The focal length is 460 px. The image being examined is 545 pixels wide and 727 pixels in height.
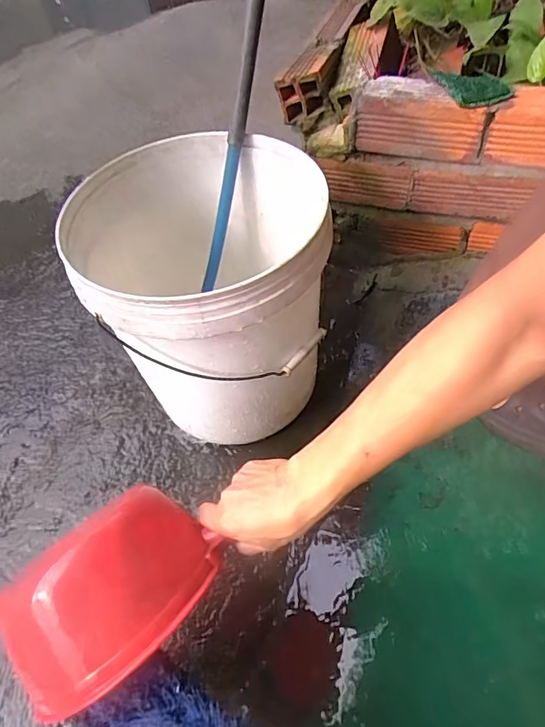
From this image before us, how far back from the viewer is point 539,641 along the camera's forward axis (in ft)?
1.53

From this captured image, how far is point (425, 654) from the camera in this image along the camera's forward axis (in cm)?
48.5

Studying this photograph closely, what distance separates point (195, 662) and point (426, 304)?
62.3cm

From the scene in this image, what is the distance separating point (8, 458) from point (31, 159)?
0.87 metres

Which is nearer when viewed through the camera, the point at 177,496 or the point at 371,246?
the point at 177,496

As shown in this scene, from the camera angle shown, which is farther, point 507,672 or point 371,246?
point 371,246

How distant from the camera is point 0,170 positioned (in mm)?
1206

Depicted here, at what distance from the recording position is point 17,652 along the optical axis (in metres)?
0.37

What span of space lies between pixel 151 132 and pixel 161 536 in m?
1.16

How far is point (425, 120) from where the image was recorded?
0.65m

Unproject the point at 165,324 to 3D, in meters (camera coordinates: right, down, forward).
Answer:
(-0.103, -0.038, 0.443)

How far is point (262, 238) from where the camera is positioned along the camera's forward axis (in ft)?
2.30

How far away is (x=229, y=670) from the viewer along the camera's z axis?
535mm

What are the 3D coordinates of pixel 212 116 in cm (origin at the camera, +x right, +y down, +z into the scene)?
(-15.7, -64.4, 120.0)

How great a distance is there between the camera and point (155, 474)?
69.3 cm

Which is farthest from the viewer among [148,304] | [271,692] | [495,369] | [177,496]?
[177,496]

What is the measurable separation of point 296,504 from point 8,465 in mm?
561

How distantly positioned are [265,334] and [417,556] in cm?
31.8

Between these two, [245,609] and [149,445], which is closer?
[245,609]

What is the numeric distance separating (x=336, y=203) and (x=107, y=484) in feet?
1.97

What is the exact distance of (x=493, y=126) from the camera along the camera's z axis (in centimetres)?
62.4

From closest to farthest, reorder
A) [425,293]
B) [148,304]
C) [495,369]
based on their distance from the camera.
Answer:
1. [495,369]
2. [148,304]
3. [425,293]

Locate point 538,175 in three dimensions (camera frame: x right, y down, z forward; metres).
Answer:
(0.379, -0.267, 0.656)
